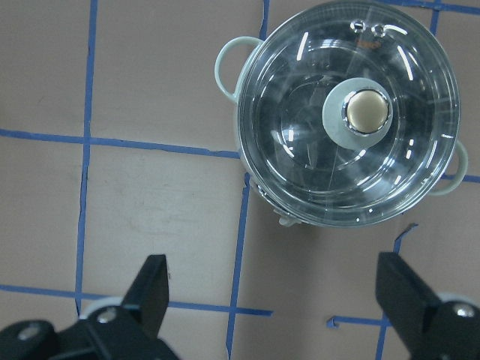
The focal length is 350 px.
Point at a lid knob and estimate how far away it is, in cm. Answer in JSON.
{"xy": [367, 108], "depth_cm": 31.5}
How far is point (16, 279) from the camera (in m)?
0.53
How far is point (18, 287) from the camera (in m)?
0.53
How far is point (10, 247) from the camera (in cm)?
52.3
